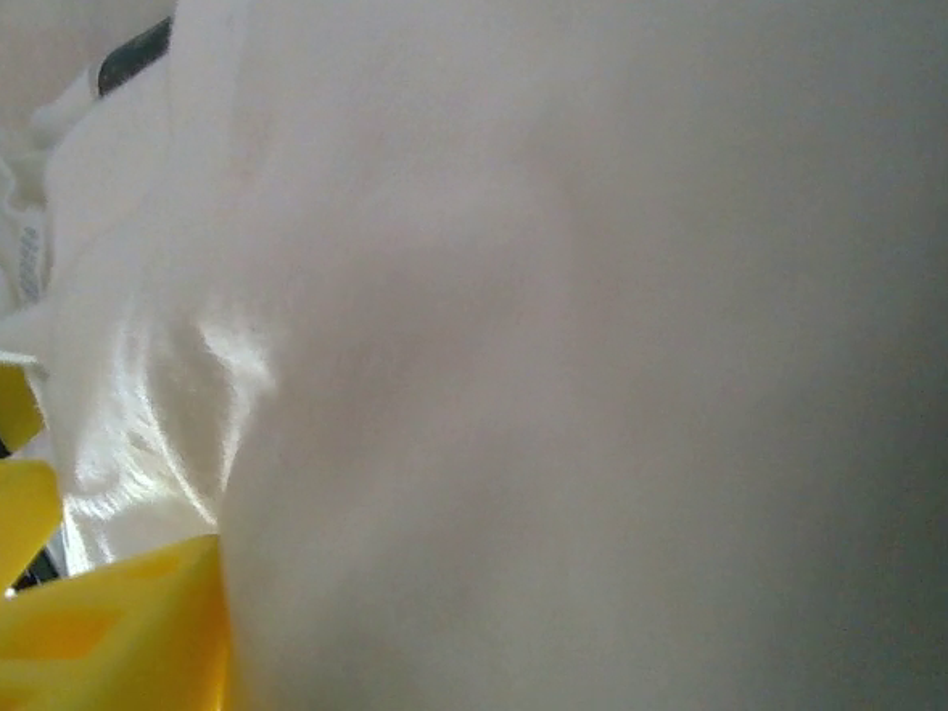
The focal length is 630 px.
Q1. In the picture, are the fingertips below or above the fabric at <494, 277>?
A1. below

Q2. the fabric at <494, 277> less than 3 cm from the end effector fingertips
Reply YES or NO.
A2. NO

